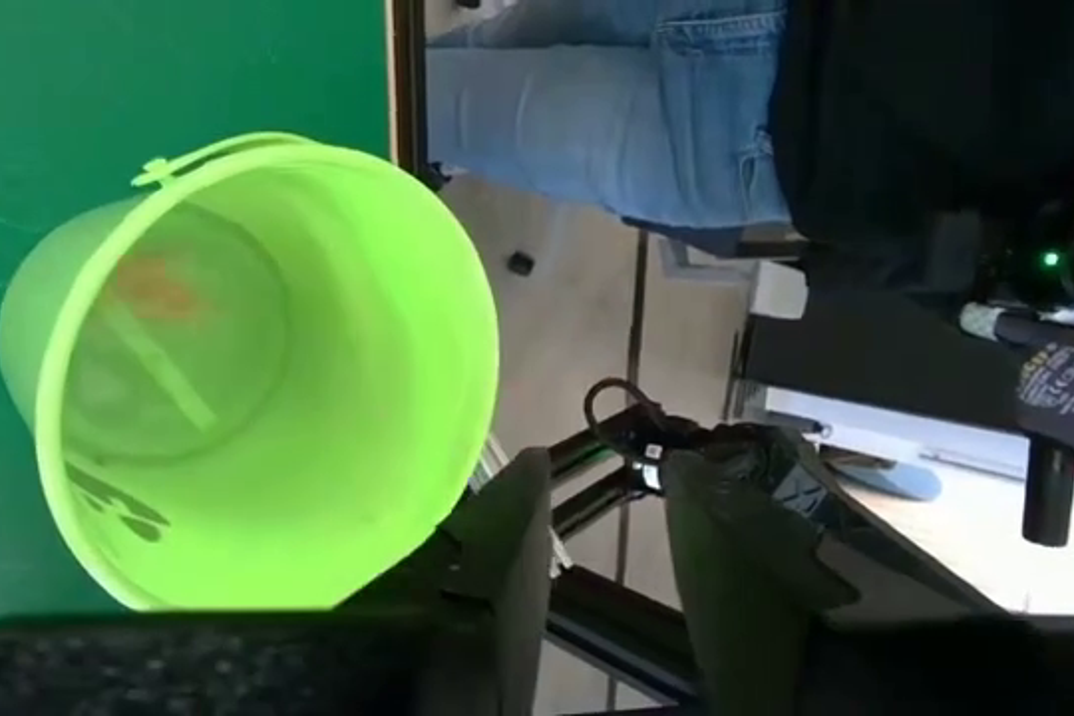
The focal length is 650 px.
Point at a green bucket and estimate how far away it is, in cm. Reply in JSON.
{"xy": [249, 325], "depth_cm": 28.8}
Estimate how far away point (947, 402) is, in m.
2.415
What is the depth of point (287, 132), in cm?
28.6
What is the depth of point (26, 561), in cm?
23.8
